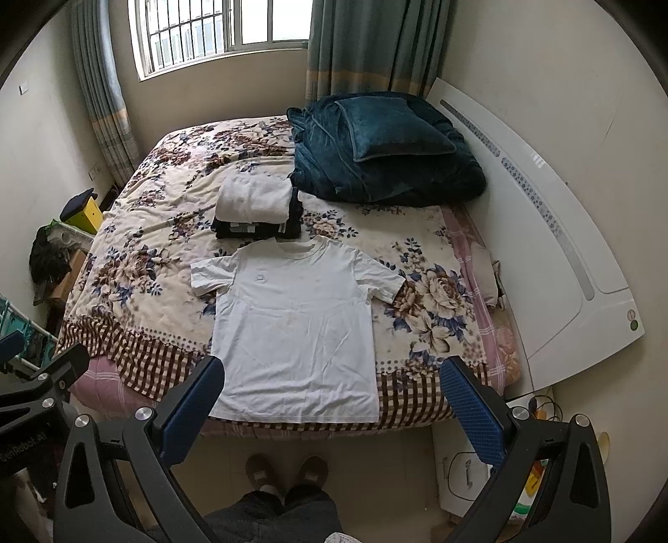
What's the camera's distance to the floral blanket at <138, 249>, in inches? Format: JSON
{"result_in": 32.5}
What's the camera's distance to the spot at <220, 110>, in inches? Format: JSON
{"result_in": 58.5}
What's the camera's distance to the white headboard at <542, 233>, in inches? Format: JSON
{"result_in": 28.8}
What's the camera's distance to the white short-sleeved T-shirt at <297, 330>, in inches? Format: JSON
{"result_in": 30.4}
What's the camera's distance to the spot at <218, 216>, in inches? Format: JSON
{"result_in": 33.7}
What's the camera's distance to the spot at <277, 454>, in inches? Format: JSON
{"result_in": 35.8}
